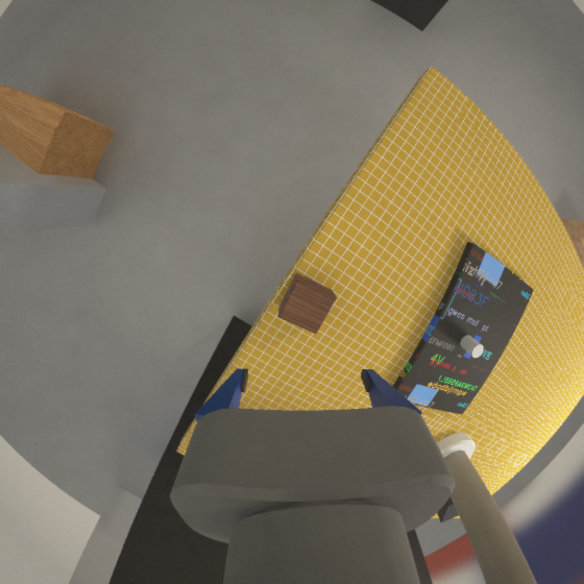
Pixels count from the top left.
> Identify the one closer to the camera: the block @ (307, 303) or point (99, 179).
block @ (307, 303)
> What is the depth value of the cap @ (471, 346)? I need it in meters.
0.227
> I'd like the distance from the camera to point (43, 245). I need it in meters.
1.071
